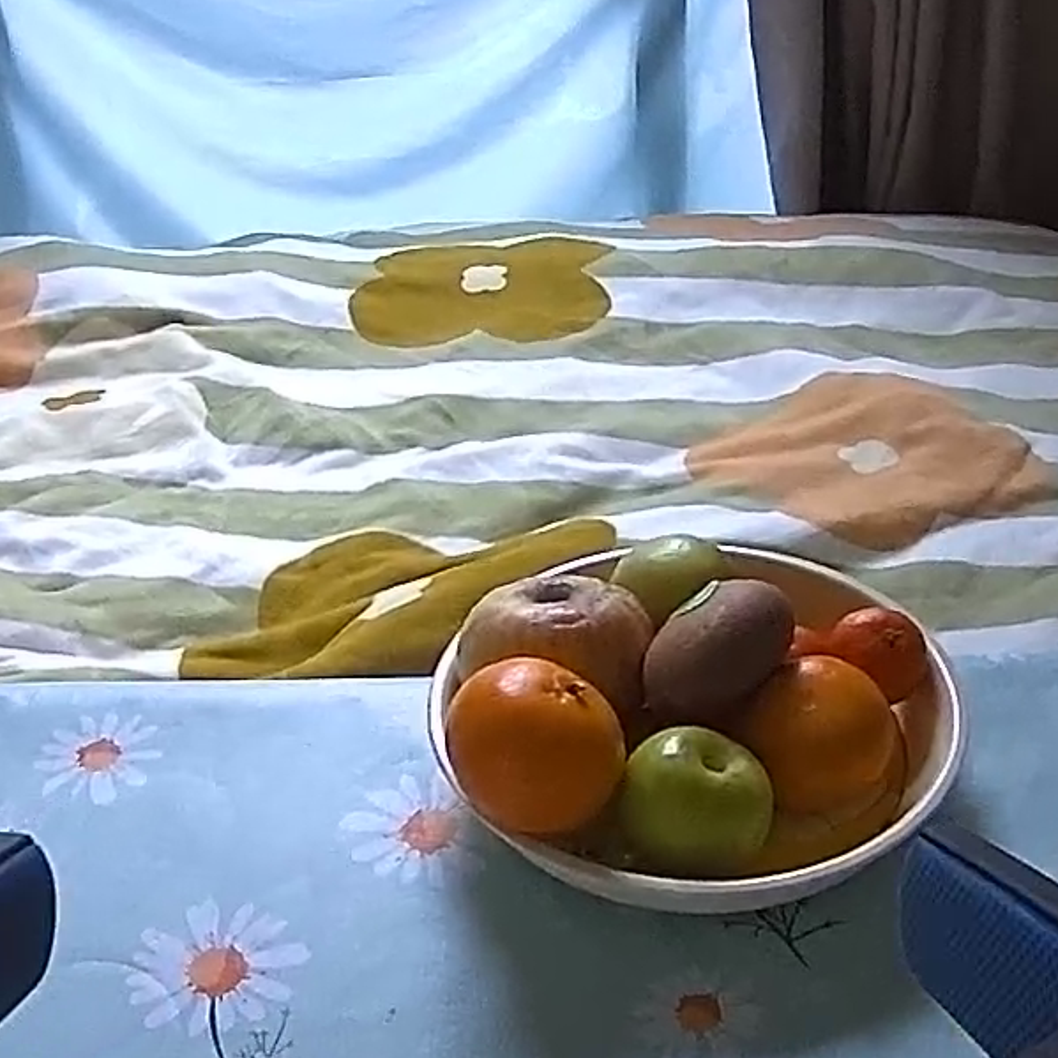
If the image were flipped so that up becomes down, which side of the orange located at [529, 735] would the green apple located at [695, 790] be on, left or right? right
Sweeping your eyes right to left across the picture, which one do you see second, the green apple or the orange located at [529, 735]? the orange
